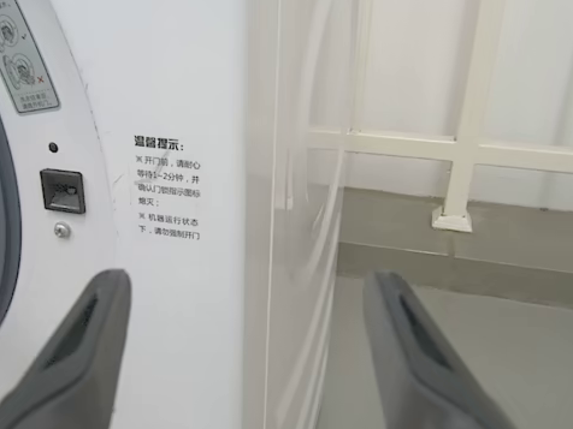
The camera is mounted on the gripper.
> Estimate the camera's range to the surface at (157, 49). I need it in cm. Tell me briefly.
About 22.5 cm from the camera.
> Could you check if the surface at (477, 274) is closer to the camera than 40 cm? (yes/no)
no
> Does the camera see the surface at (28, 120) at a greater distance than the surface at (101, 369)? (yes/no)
yes
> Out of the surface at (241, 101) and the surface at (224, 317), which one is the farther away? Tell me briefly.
Probably the surface at (224, 317).
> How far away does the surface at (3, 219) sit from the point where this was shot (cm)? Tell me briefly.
Maybe 29.6 cm.
